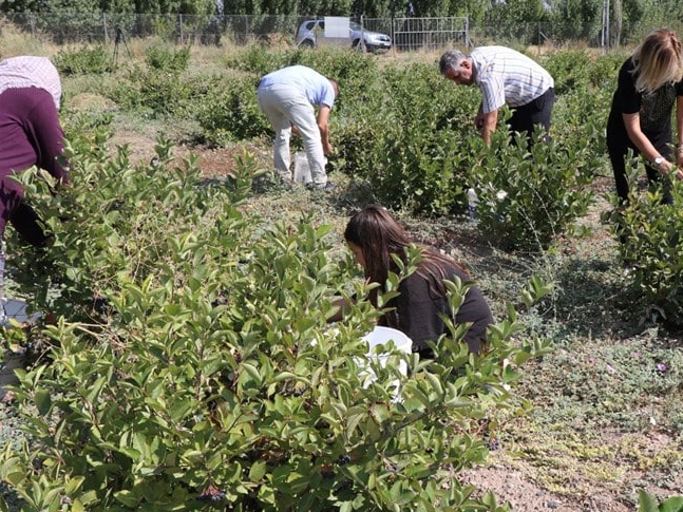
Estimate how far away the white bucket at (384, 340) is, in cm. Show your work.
Opposite edges: (366, 334), (409, 355)
True size ≈ 15.9 cm
Apparent size = √((409 - 366)² + (355 - 334)²) = 48 px
Focal length ≈ 810 px
Distance from the camera = focal length × true size / apparent size = 810 × 15.9 / 48 = 268.3 cm
